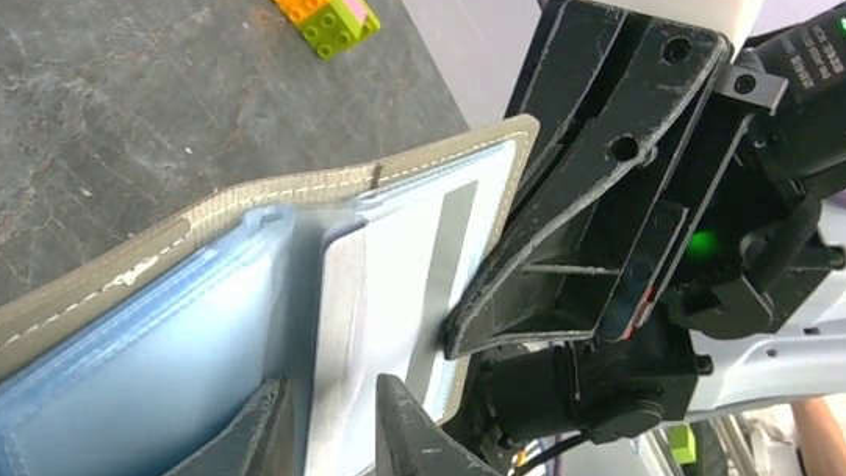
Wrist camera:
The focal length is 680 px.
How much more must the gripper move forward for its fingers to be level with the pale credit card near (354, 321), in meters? 0.010 meters
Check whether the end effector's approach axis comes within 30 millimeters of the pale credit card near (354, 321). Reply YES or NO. YES
